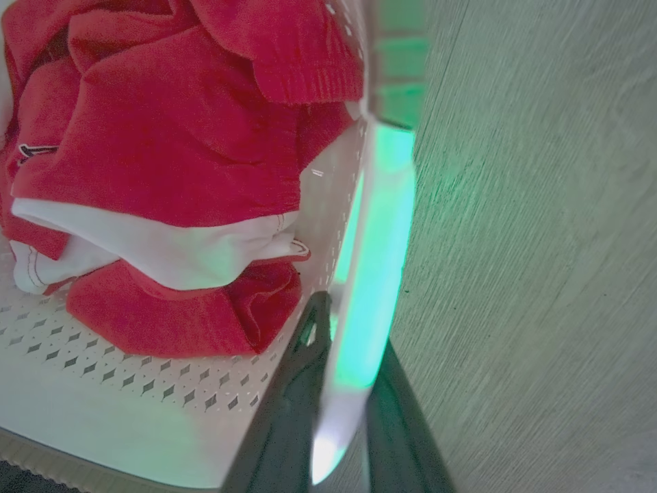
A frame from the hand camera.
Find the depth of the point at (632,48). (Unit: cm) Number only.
16.9
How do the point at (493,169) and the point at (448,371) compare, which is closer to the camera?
point at (493,169)
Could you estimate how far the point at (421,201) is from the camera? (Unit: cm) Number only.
22.2
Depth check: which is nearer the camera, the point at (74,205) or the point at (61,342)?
point at (74,205)
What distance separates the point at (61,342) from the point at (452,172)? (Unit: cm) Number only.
25.1
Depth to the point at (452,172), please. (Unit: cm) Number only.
21.1
